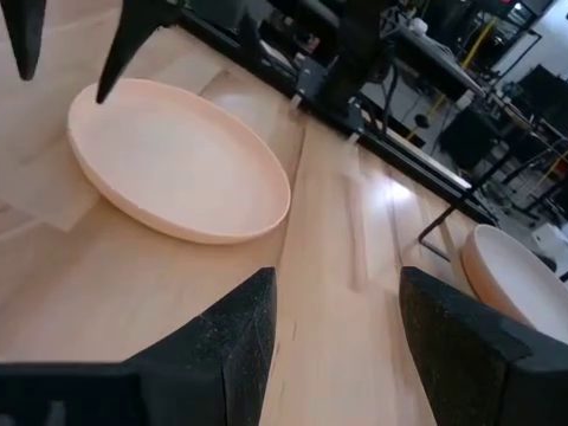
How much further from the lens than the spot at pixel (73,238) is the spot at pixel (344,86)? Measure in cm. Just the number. 33.5
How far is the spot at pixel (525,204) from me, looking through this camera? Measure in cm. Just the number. 367.3
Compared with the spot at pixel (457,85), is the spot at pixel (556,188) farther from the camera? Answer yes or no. yes
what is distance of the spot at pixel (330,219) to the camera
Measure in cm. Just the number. 40.3
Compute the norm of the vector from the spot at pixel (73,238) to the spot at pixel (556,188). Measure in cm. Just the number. 431.0
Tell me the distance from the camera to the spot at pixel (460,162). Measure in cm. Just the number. 382.9
